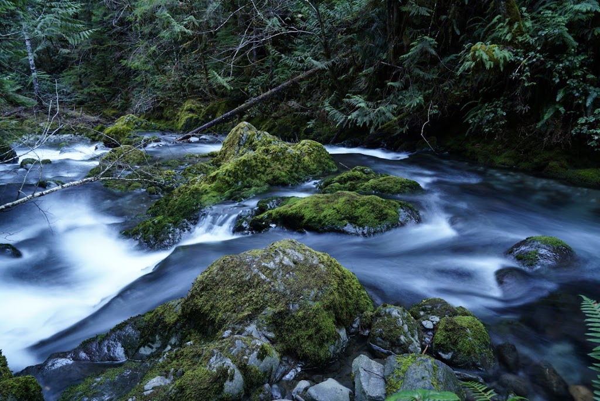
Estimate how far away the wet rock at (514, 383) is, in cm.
287.7
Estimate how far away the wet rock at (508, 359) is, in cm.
316.8
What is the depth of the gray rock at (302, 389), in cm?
265.0
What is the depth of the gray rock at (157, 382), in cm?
243.9
